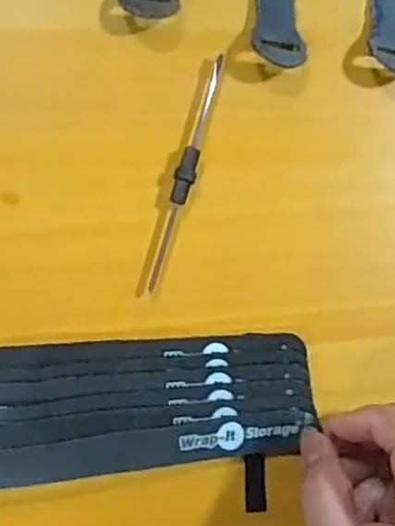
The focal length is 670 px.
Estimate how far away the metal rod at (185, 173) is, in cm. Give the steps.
Endpoints: (214, 59), (157, 289)
True size: about 11.0 cm
Size in pixels = sqrt((214 - 157)^2 + (289 - 59)^2) = 237 px
Distance from the camera = focal length * true size / size in pixels = 670 * 11.0 / 237 = 31.1 cm
